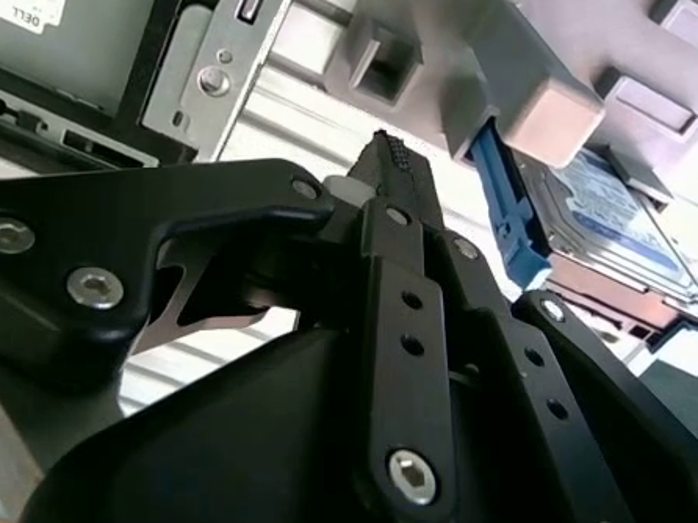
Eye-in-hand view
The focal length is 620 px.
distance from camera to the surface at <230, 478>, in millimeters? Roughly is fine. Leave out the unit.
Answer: 65
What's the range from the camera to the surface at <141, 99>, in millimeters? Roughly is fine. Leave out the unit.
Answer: 189
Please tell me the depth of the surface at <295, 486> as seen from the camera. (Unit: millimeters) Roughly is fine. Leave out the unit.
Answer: 67
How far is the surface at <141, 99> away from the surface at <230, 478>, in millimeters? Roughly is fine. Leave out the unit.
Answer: 154
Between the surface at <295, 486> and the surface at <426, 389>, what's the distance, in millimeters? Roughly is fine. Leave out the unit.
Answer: 21
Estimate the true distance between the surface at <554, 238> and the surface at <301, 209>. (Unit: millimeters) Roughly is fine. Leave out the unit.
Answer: 157
